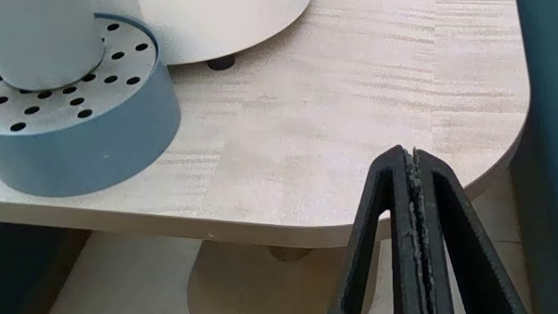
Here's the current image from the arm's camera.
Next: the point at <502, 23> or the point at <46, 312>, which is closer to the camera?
The point at <502, 23>.
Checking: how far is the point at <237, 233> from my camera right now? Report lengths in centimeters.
About 30.6 centimetres.
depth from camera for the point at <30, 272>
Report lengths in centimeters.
About 99.3 centimetres.
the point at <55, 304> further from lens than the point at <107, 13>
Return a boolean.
True
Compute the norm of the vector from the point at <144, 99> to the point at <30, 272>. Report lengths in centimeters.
About 79.6 centimetres.
